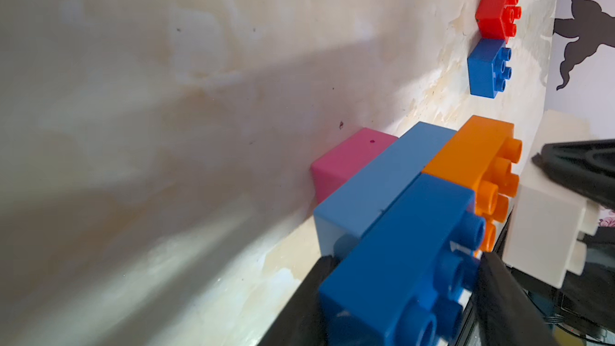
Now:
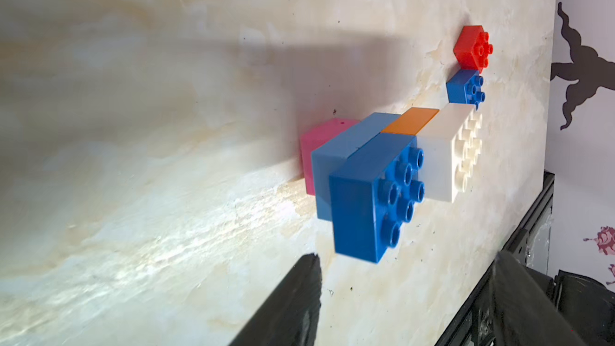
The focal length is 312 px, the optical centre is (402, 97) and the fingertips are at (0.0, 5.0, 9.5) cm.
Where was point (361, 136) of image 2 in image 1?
[387, 183]
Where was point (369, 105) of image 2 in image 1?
[383, 103]
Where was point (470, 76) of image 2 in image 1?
[497, 49]
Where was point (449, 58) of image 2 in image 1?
[471, 26]
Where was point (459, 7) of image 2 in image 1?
out of view
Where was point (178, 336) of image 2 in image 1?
out of view
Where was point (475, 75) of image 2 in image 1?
[503, 48]
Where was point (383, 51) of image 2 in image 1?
[401, 26]
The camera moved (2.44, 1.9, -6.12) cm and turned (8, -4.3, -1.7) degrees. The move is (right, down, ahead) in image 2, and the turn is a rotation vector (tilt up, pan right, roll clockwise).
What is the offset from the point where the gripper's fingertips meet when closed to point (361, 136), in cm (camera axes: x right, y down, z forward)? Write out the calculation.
Match in image 1: (387, 183)
Lens distortion: small
With the camera's turn undone = (387, 183) rotated by (-8, 4.3, 1.7) degrees = (407, 232)
Shift in y = 232 − 136 = 96 px
Pixels from centre = 232 − 97 = 135 px
Depth = (focal length × move down − pixels from centre × move ahead) / shift = (312 × 1.9 − 135 × (-6.12)) / 96 = (592.8 − (-826.2)) / 96 = 1419 / 96 = 14.8 cm
Right of the camera ≈ -1.9 cm
Down from the camera ≈ 1.7 cm
Offset = (right, down, depth) − fingertips = (-1.9, 1.7, 14.8) − (0.0, 5.0, 9.5) = (-1.9, -3.3, 5.3) cm
Between the fingers? no
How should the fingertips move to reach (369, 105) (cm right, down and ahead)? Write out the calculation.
Match in image 1: (383, 103)
Lens distortion: small
With the camera's turn undone = (383, 103) rotated by (-8, 4.3, 1.7) degrees = (406, 147)
Shift in y = 147 − 105 = 42 px
Pixels from centre = 147 − 97 = 50 px
Depth = (focal length × move down − pixels from centre × move ahead) / shift = (312 × 1.9 − 50 × (-6.12)) / 42 = (592.8 − (-306)) / 42 = 898.8 / 42 = 21.4 cm
Right of the camera = (x − centre x) × depth / focal length = (369 − 402) × 21.4 / 312 = -2.3 cm
Down from the camera = (y − centre y) × depth / focal length = (105 − 97) × 21.4 / 312 = 0.5 cm
Offset = (right, down, depth) − fingertips = (-2.3, 0.5, 21.4) − (0.0, 5.0, 9.5) = (-2.3, -4.5, 11.9) cm
Between the fingers? no
